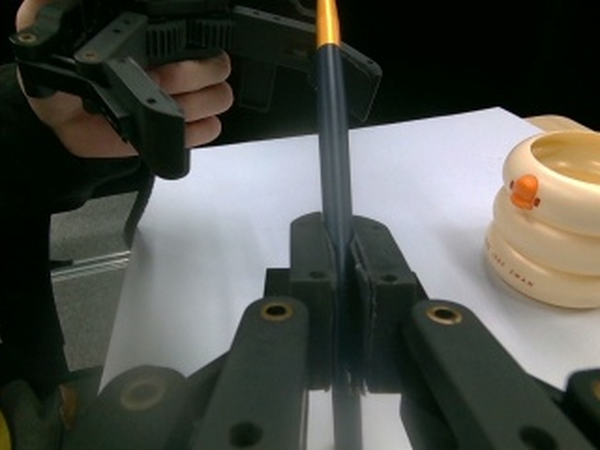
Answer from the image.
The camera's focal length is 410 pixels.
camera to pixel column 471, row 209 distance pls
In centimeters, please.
Pixel column 471, row 209 sits about 39.2 cm away.

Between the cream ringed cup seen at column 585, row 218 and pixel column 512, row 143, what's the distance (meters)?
Looks like 0.285 m.

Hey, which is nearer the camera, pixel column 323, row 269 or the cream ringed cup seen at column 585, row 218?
Pixel column 323, row 269, it seems.

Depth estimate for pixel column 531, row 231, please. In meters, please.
Around 0.270 m.

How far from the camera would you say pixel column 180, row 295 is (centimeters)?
Roughly 32.6 cm from the viewpoint.

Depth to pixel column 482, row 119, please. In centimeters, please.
55.8 cm or so.

